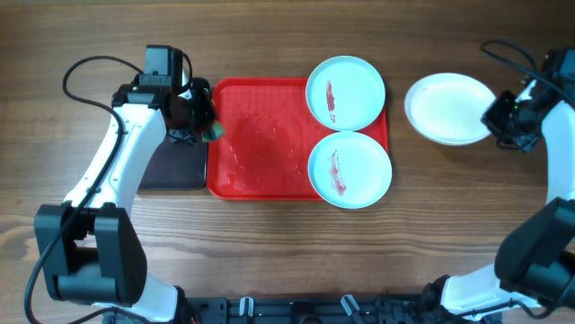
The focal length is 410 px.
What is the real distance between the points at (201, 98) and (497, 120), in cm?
53.2
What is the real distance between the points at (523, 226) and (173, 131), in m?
0.580
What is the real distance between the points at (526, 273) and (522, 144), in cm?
34.6
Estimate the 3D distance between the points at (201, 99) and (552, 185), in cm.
56.1
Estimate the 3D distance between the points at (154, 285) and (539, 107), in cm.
61.4
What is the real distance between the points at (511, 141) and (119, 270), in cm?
68.0
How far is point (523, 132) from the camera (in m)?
0.686
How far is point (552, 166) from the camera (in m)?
0.511
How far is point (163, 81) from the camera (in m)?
0.638
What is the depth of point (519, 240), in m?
0.467
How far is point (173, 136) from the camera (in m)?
0.765
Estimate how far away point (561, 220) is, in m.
0.420
